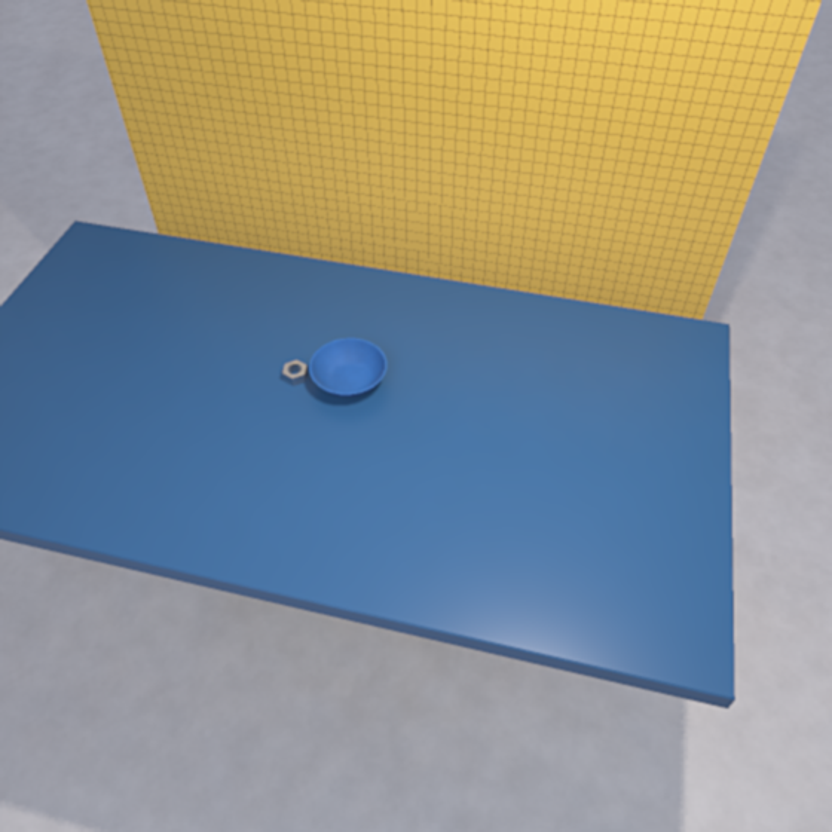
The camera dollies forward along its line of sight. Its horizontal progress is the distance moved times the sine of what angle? Roughly 40 deg
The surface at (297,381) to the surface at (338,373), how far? Roughly 6 centimeters
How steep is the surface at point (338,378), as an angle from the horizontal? Roughly 2 deg
